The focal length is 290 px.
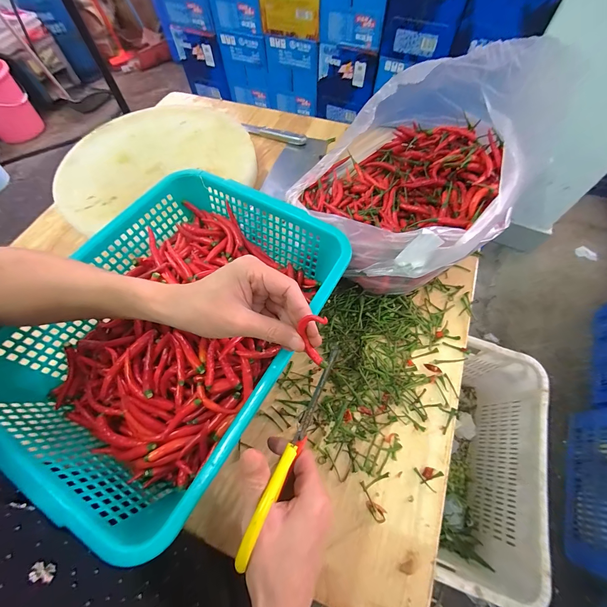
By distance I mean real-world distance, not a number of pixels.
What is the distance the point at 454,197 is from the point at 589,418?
1.07 m

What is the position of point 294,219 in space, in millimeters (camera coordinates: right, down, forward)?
(-12, -112, 386)

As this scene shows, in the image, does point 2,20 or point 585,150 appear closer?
point 585,150

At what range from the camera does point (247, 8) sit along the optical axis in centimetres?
106.5

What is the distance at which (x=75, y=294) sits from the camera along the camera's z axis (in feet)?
0.91

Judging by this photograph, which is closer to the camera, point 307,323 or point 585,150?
point 307,323

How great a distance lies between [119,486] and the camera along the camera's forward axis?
0.29 metres

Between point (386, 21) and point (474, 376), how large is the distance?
1.24 metres

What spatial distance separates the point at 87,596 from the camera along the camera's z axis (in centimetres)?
19.1

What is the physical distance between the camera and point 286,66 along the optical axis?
1187 millimetres

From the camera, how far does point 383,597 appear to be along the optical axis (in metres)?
0.30

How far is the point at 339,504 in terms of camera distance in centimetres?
33.1

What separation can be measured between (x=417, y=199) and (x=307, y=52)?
1005 mm

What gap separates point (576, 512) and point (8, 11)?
356.8 cm

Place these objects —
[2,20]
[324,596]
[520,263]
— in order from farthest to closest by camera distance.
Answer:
[2,20]
[520,263]
[324,596]

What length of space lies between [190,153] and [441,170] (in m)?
0.46

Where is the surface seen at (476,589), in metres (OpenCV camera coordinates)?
(0.377, 0.624, 0.633)

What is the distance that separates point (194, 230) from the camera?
417mm

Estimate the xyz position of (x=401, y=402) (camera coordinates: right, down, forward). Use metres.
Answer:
(0.128, 0.129, 0.379)

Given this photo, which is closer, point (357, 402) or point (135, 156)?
point (357, 402)

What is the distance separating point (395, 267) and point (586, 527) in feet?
3.72

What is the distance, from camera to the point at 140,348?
0.35 m

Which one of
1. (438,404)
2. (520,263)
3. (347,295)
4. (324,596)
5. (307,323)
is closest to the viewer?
(307,323)
